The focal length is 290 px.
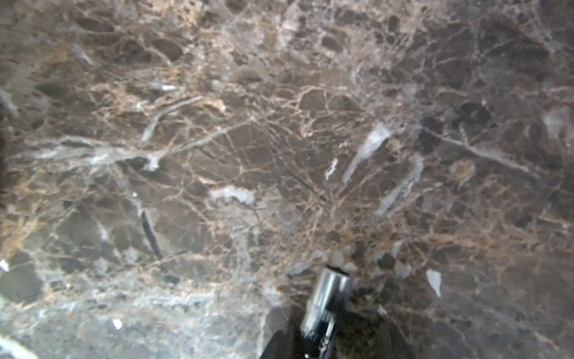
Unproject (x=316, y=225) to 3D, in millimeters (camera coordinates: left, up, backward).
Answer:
(-11, -15, -102)

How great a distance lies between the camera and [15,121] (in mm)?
125

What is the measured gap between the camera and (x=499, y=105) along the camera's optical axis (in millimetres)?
92

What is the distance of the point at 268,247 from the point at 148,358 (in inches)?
2.14

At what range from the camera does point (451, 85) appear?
96mm

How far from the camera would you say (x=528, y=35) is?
0.300 feet

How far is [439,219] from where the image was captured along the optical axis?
0.309 feet

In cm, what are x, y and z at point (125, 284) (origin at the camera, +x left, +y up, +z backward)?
(5.5, -3.4, -11.4)

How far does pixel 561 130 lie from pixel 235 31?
0.121 meters

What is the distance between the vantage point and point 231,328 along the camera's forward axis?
10.6 cm

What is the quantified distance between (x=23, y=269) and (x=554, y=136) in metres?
0.193

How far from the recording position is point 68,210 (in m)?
0.119

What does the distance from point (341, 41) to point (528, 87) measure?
69 millimetres

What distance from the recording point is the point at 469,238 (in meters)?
0.092

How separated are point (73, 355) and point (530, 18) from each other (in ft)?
0.645

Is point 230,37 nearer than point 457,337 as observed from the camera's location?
No

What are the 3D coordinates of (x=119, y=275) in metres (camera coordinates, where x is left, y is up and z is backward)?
(0.057, -0.031, -0.114)

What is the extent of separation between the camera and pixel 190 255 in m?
0.110

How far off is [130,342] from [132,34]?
104 millimetres

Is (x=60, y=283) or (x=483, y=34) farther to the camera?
(x=60, y=283)
